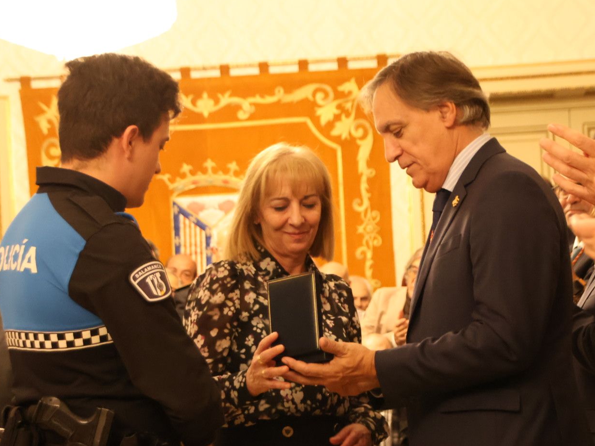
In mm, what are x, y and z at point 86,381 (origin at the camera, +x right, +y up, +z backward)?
(-473, -356, -1756)

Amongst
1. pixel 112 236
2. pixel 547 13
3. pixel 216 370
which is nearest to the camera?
pixel 112 236

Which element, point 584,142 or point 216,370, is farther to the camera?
point 216,370

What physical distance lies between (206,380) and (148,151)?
0.58 metres

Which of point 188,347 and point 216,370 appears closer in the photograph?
point 188,347

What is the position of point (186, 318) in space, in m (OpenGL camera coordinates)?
(-0.38, -0.33, -2.68)

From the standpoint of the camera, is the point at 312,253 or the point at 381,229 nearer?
the point at 312,253

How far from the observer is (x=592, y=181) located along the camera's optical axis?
1.97 meters

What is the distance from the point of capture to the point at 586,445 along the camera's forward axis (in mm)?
1802

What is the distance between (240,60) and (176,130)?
0.86 m

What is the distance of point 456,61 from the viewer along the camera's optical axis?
213cm

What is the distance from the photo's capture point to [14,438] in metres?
1.75

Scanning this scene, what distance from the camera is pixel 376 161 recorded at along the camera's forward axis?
669cm

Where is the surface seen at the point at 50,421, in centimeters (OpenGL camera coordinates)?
(-54, -43, -171)

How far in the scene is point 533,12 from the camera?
6.67m

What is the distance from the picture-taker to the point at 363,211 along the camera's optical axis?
21.9ft

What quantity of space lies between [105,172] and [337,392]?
0.89 meters

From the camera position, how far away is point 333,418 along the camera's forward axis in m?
2.44

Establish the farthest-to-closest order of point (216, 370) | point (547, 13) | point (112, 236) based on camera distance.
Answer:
point (547, 13), point (216, 370), point (112, 236)

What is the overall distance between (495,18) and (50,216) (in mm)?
5698

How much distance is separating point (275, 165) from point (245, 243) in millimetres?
280

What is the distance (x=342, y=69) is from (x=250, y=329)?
468 centimetres

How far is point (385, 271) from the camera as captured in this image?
6.64m
